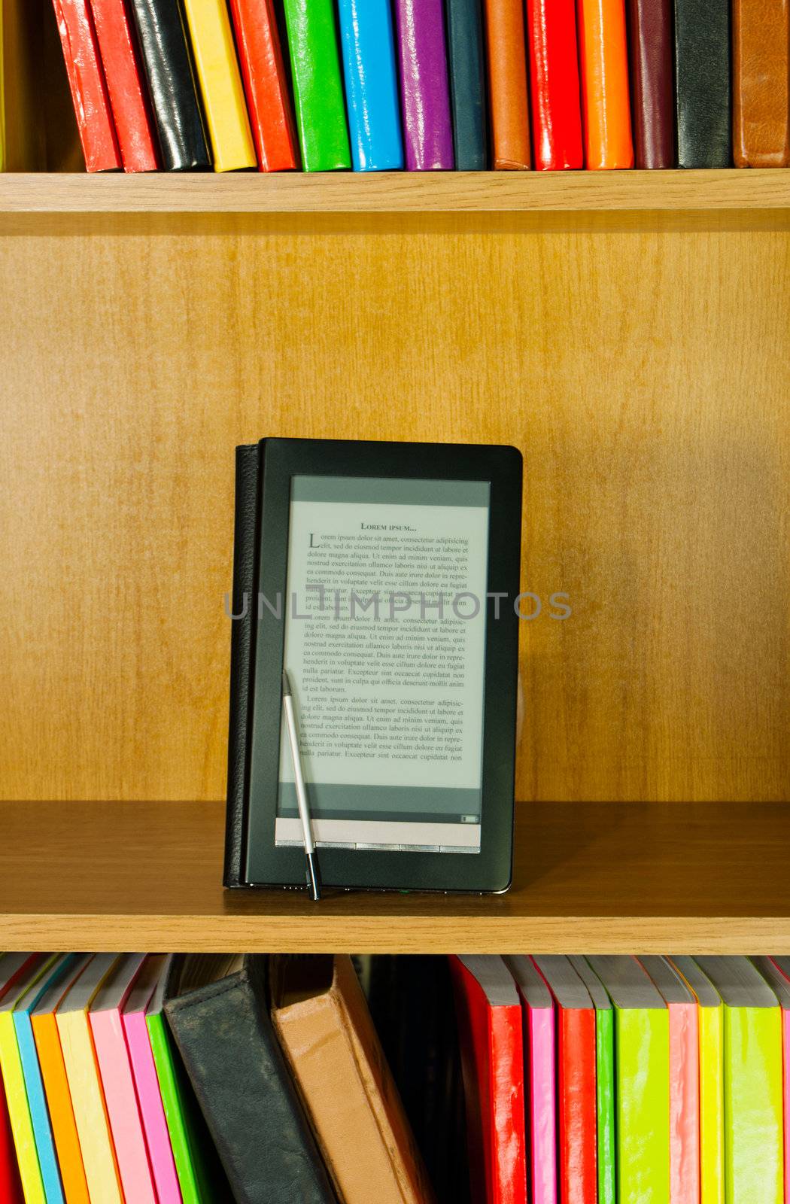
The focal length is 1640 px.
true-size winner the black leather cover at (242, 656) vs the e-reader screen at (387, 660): The black leather cover
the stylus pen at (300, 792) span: 10 centimetres
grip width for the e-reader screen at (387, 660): 9 centimetres
